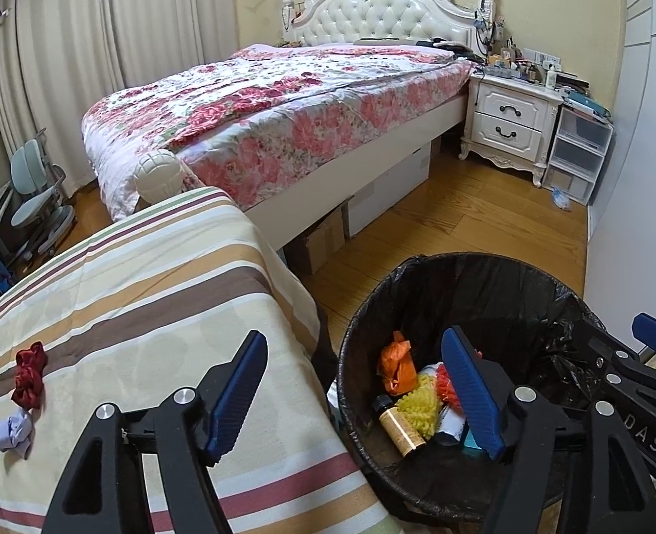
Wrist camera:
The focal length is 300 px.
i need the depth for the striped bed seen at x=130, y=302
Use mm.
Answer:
Approximately 210 millimetres.
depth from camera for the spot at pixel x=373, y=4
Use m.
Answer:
The camera is 1.566 metres from the spot at pixel x=373, y=4.
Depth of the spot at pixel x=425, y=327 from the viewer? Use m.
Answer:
0.338 metres, roughly.
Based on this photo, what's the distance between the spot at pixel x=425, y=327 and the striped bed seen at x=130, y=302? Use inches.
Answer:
Around 12.2 inches.
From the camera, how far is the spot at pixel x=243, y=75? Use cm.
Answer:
104.3 centimetres.
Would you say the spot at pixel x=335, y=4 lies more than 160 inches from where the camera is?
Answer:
no
